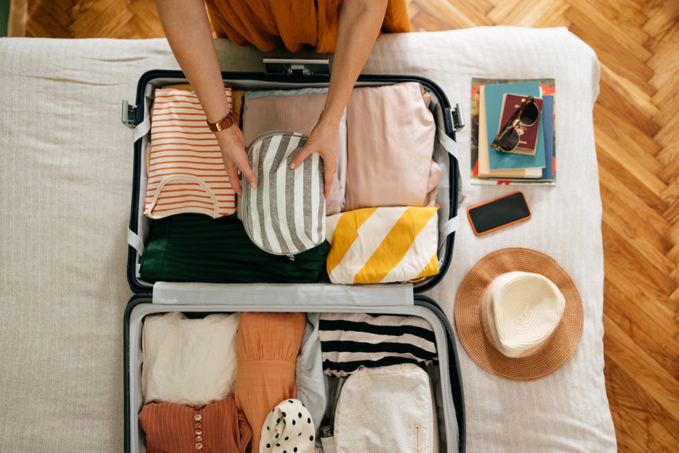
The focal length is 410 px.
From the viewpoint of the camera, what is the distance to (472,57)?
1.23 m

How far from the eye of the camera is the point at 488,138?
120 cm

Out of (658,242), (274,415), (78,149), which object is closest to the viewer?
(274,415)

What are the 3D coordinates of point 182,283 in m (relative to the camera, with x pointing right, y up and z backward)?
(-0.40, -0.15, -1.06)

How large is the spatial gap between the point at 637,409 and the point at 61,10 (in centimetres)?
253

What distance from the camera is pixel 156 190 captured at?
107 centimetres

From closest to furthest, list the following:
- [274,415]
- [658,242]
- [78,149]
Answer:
[274,415] → [78,149] → [658,242]

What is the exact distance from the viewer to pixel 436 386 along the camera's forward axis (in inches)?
43.9

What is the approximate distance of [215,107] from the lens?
86cm

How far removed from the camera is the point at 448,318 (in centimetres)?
116

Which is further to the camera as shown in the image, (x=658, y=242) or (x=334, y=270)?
(x=658, y=242)

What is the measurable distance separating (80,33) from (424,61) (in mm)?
1308

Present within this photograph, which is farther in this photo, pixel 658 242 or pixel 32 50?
pixel 658 242

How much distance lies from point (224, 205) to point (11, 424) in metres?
0.85

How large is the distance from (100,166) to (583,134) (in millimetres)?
1414

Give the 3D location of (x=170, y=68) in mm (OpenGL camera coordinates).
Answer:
(-509, 476, -1246)

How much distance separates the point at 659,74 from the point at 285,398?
1.70 metres

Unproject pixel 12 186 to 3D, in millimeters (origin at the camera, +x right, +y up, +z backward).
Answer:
(-946, 115, -1192)

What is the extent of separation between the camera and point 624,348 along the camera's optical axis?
1414 mm

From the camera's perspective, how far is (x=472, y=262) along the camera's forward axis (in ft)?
3.84

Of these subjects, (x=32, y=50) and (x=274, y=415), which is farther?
(x=32, y=50)

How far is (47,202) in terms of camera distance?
1.19m

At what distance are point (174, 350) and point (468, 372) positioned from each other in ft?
2.62
